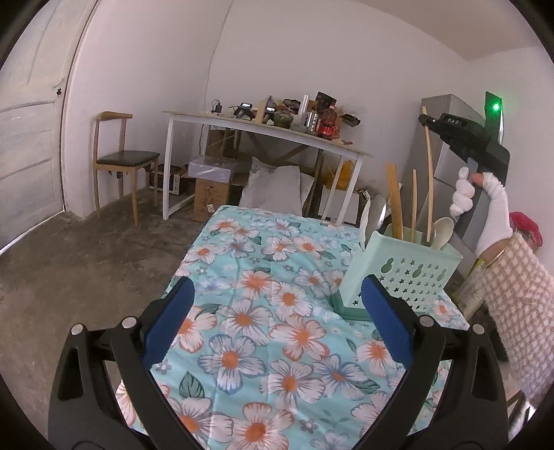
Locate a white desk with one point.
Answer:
[263, 130]

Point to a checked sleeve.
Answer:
(519, 312)

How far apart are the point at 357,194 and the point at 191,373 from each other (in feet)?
6.69

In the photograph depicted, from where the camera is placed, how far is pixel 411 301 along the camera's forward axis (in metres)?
0.28

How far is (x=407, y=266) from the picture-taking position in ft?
0.81

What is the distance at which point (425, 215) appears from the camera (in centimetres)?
170.9

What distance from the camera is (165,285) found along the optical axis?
32.77 inches

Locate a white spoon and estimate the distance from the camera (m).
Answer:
[443, 228], 0.269 m

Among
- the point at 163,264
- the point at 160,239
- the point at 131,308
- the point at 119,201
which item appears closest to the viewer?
the point at 131,308

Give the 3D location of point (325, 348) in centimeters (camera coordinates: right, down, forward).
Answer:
(5.7, 15.5, 21.9)

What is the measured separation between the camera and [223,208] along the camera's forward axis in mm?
540

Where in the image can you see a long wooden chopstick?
(430, 173)

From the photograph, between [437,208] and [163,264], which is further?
[437,208]

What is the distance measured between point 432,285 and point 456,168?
2041 millimetres

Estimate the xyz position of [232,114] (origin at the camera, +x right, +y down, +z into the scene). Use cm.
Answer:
(-36.1, -83.7, 151.1)

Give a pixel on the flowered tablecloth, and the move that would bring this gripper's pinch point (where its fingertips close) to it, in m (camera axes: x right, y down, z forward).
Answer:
(260, 263), offset (-0.029, 0.036, 0.209)

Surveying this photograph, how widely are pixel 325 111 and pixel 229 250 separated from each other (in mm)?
1427

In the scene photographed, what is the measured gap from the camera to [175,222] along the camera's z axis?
4.364ft

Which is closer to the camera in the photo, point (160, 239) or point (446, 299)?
point (446, 299)

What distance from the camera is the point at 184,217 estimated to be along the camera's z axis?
4.671 ft

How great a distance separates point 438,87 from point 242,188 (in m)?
2.66

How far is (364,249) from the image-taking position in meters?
0.26

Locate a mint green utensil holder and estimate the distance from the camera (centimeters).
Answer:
(405, 273), 25.4 centimeters
